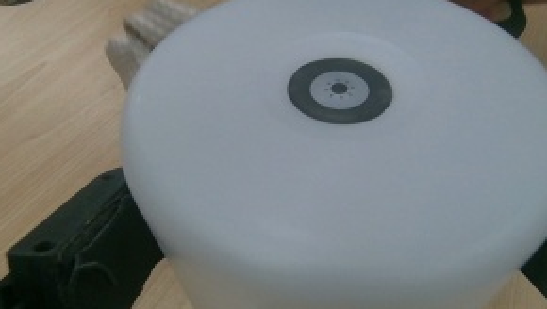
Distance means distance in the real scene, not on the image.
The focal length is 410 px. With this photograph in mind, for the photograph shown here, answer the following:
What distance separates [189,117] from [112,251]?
2.8 centimetres

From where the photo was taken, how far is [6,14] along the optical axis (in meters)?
0.33

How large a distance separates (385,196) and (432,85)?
2.4 cm

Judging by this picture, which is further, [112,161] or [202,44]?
[112,161]

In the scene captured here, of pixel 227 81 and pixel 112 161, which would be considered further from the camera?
pixel 112 161

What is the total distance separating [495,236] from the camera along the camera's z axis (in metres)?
0.05

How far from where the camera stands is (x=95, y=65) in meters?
0.28

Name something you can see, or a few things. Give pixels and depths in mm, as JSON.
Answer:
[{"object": "white cylinder", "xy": [349, 206], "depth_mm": 51}]

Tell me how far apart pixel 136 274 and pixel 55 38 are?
288 millimetres

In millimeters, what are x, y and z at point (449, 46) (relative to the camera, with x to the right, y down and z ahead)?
(32, -19, 72)

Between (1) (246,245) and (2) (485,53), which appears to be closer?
(1) (246,245)

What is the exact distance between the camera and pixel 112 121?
0.25 meters

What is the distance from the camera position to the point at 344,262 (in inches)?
1.88

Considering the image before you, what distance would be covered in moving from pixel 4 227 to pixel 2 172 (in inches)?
1.50

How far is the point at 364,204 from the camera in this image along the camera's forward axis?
5.2cm

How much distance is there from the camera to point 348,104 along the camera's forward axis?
0.209 feet

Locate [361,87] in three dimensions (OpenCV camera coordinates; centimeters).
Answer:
(1.4, -1.1, 6.6)

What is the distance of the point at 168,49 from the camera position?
0.07 meters
